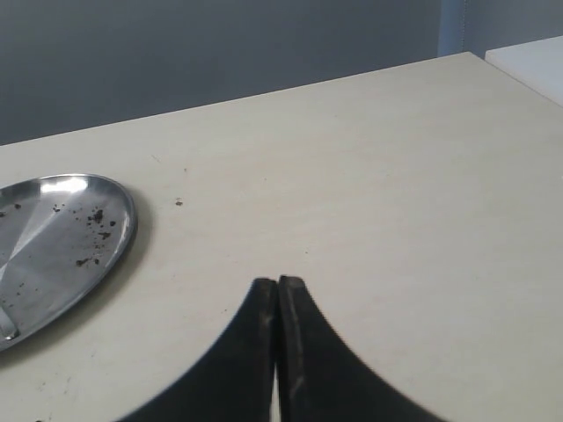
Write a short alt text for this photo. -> A dark gripper points over a mostly empty pale tabletop with a speckled silver dish at the left.
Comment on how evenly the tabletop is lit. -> The tabletop is lit softly and fairly evenly, with no harsh shadows across it.
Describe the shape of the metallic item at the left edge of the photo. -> It is round with a raised rim, though only part of it is in view.
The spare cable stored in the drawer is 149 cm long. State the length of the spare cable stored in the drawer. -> The spare cable is 149 cm long.
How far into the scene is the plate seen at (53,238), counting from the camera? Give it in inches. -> 17.7 in
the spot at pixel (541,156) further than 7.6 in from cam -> Yes
